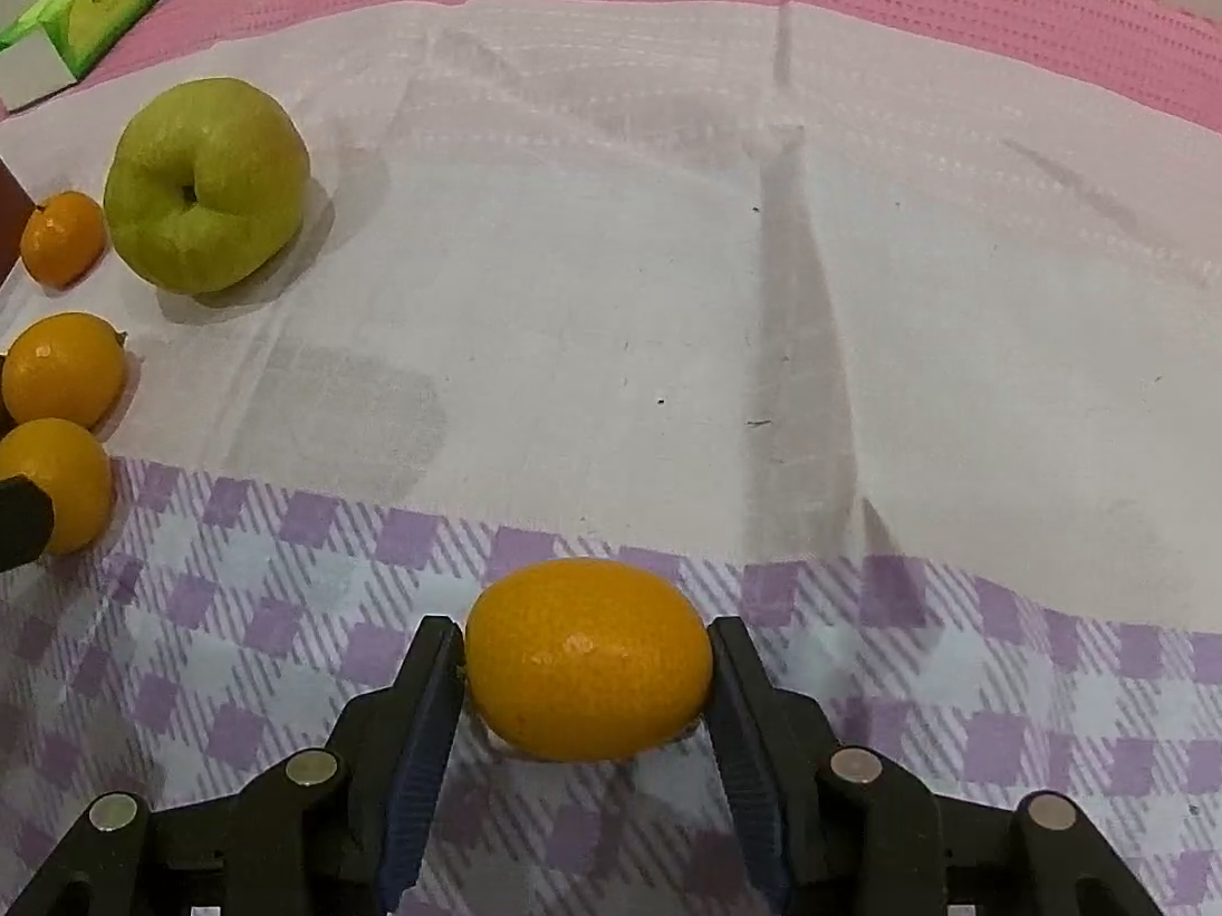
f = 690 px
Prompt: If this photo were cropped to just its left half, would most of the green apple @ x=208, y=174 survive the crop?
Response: Yes

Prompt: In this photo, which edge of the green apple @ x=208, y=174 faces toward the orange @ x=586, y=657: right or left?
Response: Right

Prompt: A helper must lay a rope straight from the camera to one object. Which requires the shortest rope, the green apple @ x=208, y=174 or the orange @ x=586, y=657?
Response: The orange

